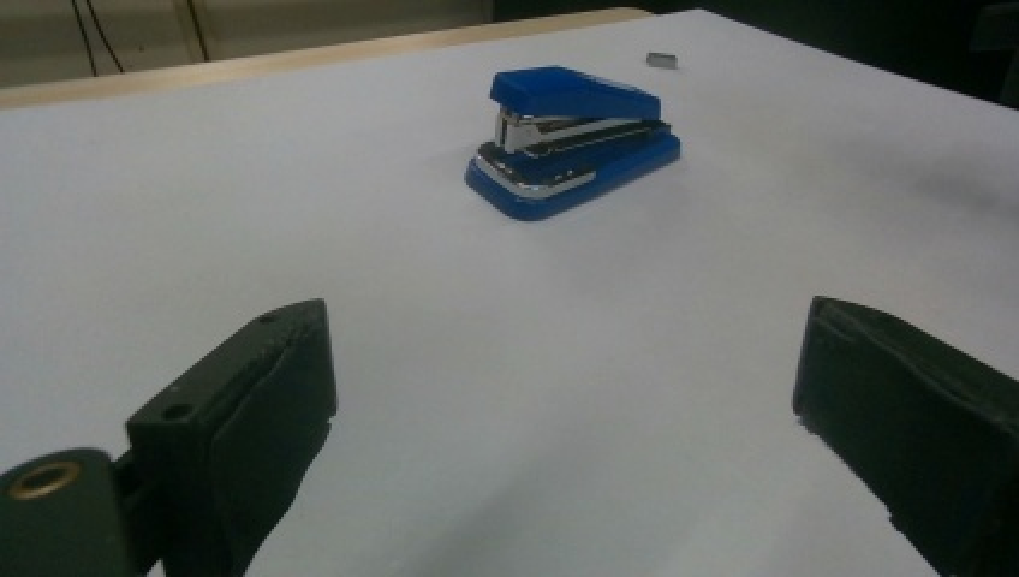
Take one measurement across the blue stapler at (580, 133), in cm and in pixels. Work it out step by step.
Real size ≈ 6.8 cm
Opposite edges: (559, 210), (596, 79)
Size in pixels = √((596 - 559)² + (210 - 79)²) = 136 px
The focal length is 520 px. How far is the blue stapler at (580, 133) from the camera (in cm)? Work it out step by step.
Depth = focal length × real size / size in pixels = 520 × 6.8 / 136 = 26.0 cm
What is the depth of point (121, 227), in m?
0.229
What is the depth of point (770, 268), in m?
0.250
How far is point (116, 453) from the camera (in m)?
0.153
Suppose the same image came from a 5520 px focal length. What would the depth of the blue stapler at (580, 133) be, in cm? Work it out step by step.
Depth = focal length × real size / size in pixels = 5520 × 6.8 / 136 = 276.0 cm
